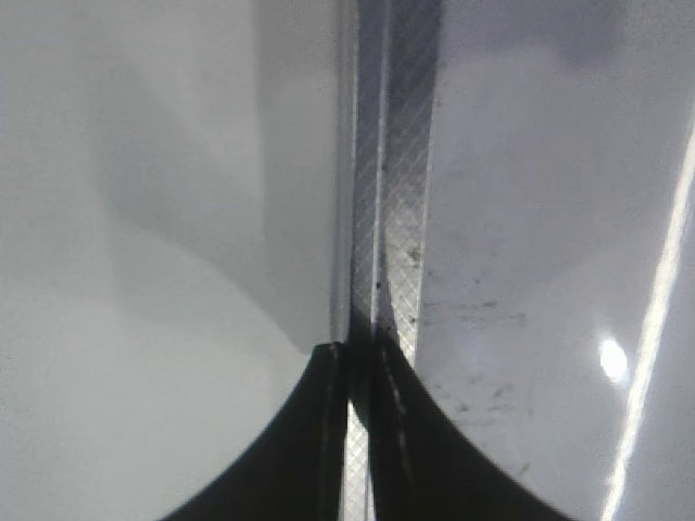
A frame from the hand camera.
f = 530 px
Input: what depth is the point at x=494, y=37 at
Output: 10.3 centimetres
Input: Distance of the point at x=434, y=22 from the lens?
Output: 10.1 centimetres
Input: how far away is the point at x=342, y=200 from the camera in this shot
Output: 11.3 centimetres
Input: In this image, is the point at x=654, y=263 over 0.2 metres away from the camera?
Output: no
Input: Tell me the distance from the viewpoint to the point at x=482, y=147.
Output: 11.1 centimetres
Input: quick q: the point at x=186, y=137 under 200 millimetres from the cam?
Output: yes
